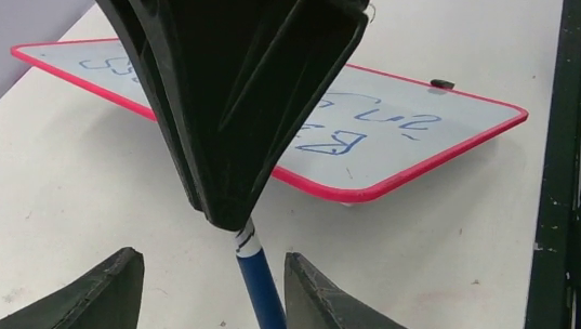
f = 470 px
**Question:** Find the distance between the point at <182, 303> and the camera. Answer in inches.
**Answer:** 16.0 in

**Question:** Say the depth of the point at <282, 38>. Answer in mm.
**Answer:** 142 mm

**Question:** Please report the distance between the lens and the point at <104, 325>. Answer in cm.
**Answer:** 10.0 cm

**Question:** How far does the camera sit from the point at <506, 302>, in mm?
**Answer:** 384 mm

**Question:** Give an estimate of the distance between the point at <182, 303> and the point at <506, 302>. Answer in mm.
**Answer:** 268 mm

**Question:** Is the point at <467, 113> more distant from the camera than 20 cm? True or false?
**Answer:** true

